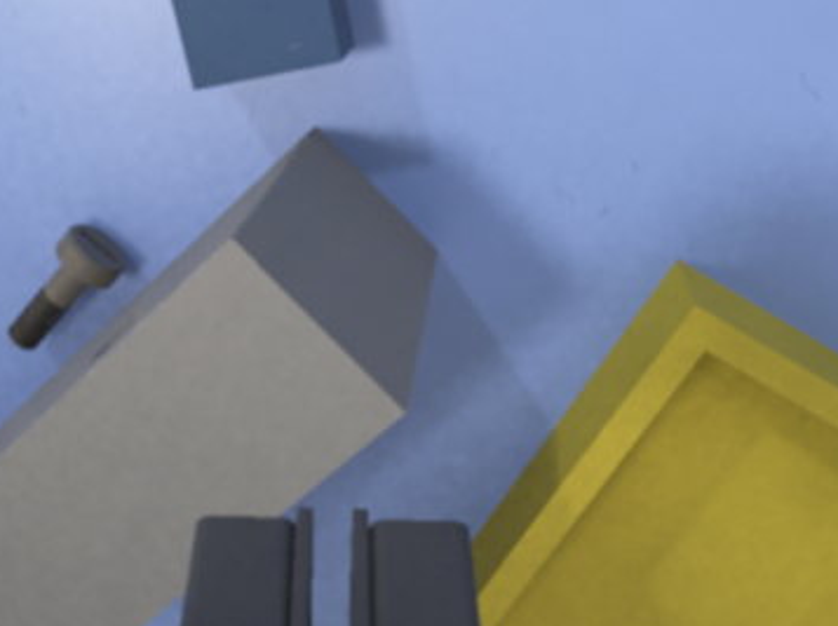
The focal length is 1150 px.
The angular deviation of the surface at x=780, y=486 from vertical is 90°.
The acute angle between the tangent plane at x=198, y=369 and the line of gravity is 90°.
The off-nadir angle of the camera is 22°.
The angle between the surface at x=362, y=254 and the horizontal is 90°.
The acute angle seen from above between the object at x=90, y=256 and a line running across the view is 48°.
